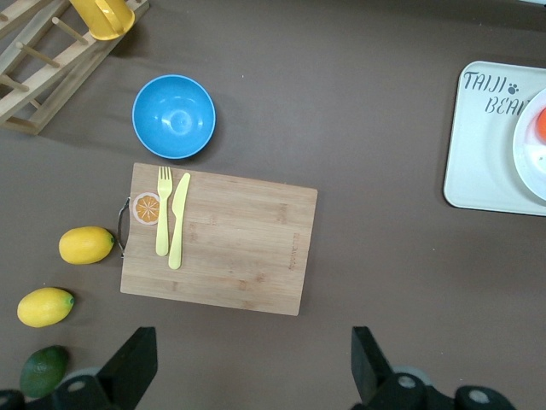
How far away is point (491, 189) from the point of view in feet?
2.020

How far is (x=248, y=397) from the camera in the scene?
640 millimetres

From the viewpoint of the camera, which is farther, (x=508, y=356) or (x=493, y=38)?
(x=508, y=356)

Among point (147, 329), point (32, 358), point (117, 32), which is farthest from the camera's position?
point (32, 358)

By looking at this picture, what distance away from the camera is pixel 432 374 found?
25.49 inches

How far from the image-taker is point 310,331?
2.072 feet

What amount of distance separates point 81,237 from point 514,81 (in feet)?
2.672

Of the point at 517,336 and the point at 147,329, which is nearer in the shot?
the point at 147,329

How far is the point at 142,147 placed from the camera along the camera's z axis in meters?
0.590

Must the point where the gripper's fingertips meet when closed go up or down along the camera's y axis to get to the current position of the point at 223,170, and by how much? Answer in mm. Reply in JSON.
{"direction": "up", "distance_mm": 131}

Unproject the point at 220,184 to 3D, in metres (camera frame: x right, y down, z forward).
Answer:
(-0.098, -0.043, 0.586)

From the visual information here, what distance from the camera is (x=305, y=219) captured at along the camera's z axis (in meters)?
0.596

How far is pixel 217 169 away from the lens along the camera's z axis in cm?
59.8

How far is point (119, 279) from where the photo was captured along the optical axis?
61.1cm

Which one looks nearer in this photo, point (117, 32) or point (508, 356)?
point (117, 32)

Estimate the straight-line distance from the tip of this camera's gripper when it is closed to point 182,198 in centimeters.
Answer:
45.3

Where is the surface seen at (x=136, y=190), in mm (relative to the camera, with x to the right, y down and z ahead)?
(-247, -31, 582)

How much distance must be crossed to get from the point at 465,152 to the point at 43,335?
859 mm

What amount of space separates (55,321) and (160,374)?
21.2cm

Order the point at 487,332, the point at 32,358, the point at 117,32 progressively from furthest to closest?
the point at 487,332 > the point at 32,358 > the point at 117,32

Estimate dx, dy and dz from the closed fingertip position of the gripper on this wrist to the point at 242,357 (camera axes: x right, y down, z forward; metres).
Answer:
(-0.053, 0.223, 0.467)

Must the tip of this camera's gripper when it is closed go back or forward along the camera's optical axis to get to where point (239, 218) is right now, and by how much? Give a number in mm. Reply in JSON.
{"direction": "forward", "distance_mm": 428}

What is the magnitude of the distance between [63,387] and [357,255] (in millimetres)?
564

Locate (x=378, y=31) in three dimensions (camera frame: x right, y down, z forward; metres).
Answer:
(0.183, -0.316, 0.585)

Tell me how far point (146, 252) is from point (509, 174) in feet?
2.253

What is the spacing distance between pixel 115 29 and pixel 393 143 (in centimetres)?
49.8

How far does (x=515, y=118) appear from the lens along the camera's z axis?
1.992ft
